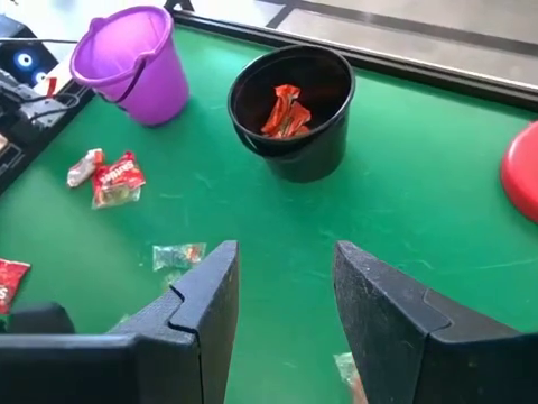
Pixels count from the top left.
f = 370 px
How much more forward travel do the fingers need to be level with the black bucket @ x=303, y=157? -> The approach-axis offset between the TCP and the black bucket @ x=303, y=157 is 30.6 cm.
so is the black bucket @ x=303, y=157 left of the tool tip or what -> No.
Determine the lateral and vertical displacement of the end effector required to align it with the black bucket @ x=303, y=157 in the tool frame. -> To line the gripper up with the black bucket @ x=303, y=157 in its own frame, it should move 3.7 cm right and 4.4 cm down.
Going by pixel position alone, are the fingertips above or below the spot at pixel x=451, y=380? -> The fingertips appear above the spot at pixel x=451, y=380 in the picture.
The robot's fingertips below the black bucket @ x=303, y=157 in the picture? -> Yes.
